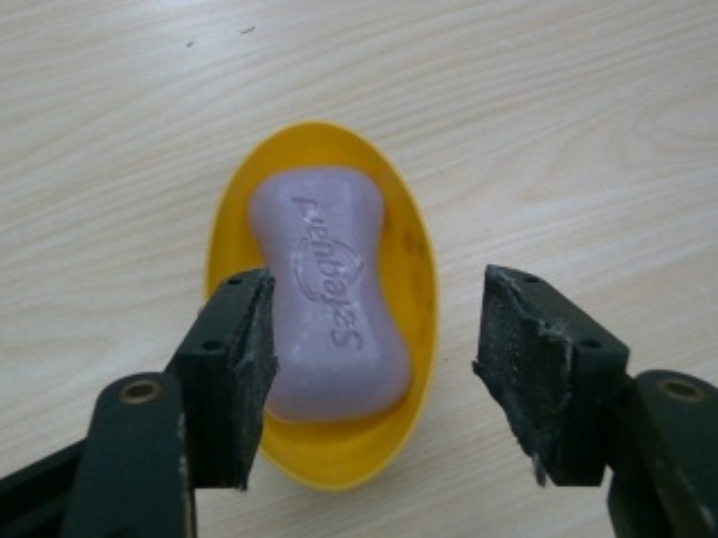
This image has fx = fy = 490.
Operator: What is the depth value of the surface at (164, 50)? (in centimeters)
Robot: Roughly 27.0 cm from the viewpoint.
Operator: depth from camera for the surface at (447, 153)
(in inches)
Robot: Close to 9.8 in.
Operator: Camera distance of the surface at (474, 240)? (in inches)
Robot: Depth: 9.1 in.
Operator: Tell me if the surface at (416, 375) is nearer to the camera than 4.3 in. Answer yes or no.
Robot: No.
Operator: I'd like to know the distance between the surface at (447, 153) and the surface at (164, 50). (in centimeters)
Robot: About 16.9 cm apart.
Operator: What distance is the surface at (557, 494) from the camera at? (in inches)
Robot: I'd estimate 7.5 in.
